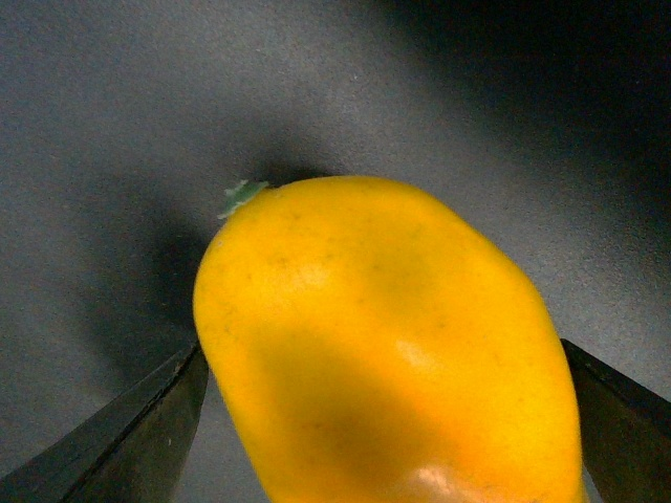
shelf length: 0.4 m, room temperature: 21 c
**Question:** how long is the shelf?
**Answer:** the shelf is 0.4 m long.

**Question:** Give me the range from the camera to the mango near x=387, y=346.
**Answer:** About 6.7 centimetres.

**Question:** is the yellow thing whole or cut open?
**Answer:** it looks whole in the part that's visible.

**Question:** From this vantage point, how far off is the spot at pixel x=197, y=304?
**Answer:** About 8.1 centimetres.

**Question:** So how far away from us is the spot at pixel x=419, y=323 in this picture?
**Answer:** About 6.7 centimetres.

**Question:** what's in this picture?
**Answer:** a shiny yellow-orange object, like a fruit or pepper, sits close to the camera against a dark grey surface, with dark gripper fingers at the lower edges.

